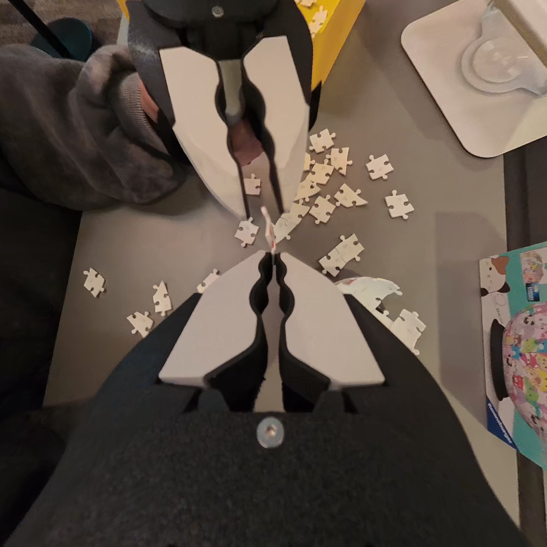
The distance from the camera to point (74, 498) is 4 cm.
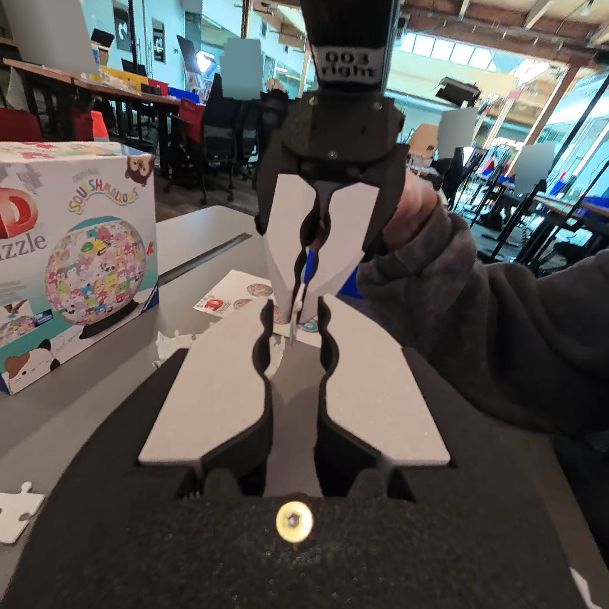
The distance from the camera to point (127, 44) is 459 cm.
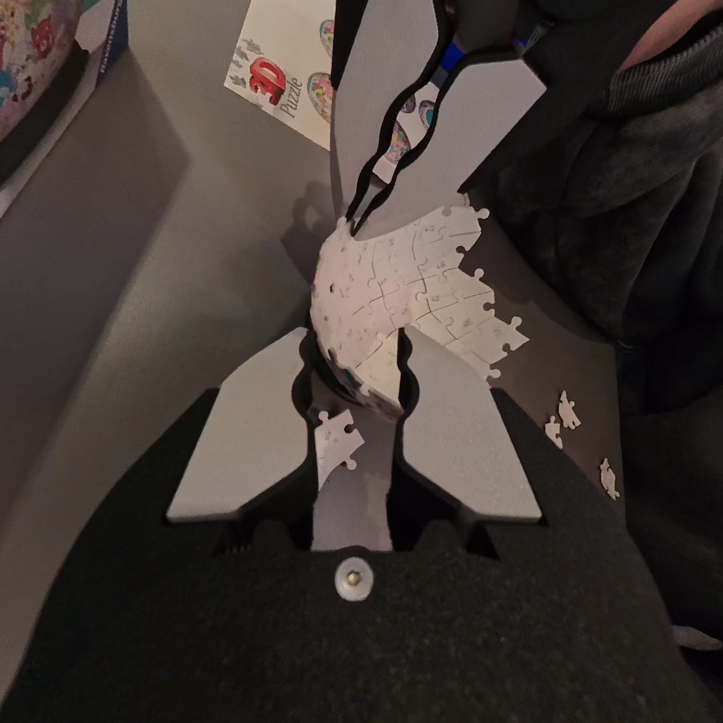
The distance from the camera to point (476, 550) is 7 cm.
